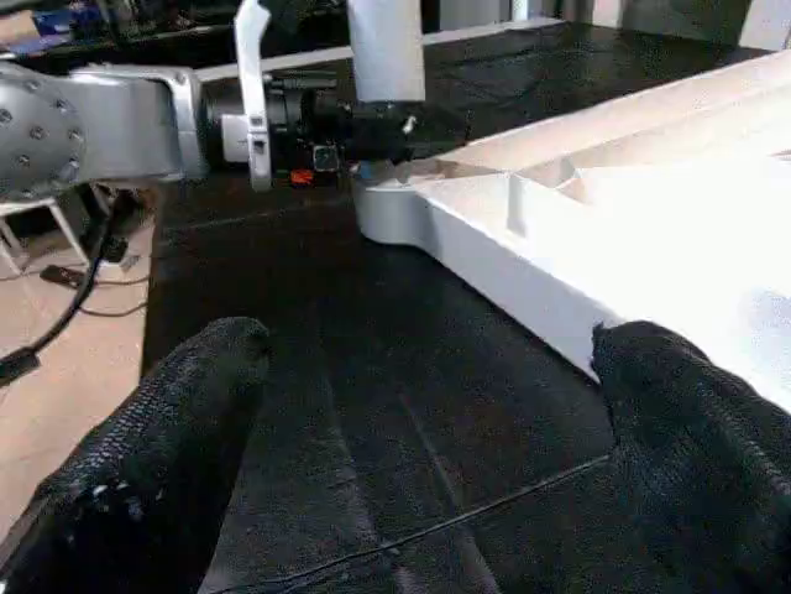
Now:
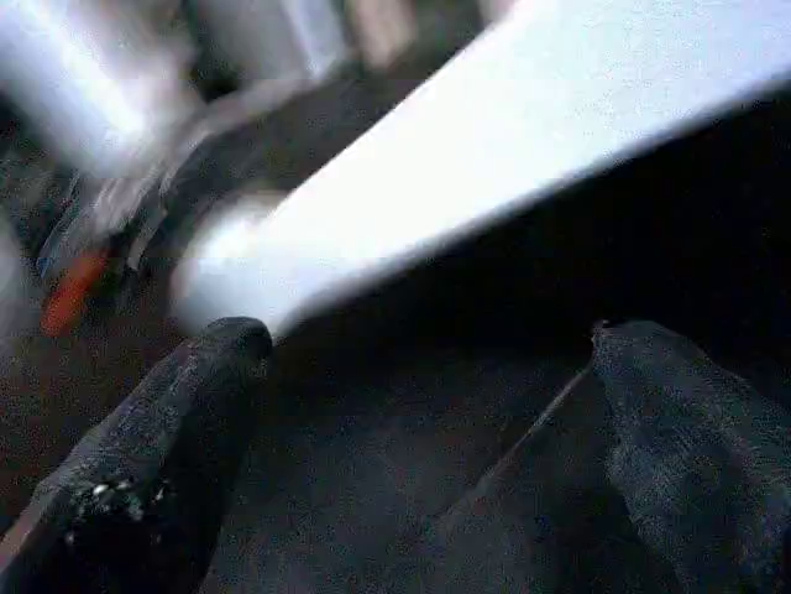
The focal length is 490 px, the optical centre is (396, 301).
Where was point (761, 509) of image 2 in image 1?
on the gripper
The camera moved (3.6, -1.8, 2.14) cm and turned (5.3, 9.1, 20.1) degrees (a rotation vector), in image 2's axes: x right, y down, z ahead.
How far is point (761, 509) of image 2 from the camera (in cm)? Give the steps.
Match in image 1: it moves with the camera, so can't triangulate
Depth ≈ 5.7 cm
